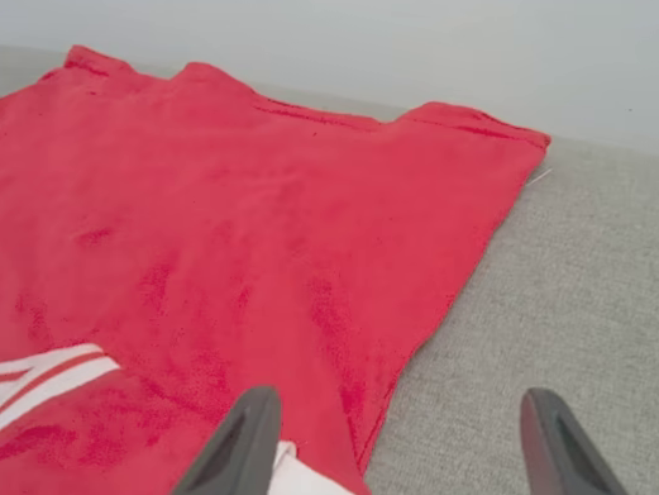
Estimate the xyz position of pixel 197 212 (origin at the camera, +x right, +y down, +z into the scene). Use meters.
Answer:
(-0.067, -0.018, 0.334)

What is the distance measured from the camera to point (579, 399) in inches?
9.14

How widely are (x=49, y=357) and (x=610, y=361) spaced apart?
22.3cm

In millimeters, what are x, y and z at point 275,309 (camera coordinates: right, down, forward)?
(-22, 26, 266)

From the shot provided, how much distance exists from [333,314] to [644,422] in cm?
13.0

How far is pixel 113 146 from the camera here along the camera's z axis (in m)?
0.399

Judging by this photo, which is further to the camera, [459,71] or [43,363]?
[459,71]

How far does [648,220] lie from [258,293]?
21.2 centimetres

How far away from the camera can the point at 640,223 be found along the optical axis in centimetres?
32.7

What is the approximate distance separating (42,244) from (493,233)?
222 millimetres

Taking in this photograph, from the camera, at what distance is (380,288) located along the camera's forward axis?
0.282 metres

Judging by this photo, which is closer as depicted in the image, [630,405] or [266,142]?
[630,405]

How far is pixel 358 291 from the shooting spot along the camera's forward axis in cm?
28.0

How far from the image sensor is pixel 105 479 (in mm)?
207

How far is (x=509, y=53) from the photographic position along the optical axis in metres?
0.591

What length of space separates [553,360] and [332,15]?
48.9cm

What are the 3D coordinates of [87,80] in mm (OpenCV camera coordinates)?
(-173, -120, 481)

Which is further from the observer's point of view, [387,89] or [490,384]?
[387,89]

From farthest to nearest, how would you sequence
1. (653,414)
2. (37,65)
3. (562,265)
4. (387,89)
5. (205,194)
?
(387,89)
(37,65)
(205,194)
(562,265)
(653,414)

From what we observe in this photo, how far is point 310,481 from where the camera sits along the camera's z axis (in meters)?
0.187

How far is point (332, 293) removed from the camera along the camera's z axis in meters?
0.279

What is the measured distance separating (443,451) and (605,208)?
18.8 cm

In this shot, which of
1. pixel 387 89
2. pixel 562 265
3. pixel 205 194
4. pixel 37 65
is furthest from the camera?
pixel 387 89
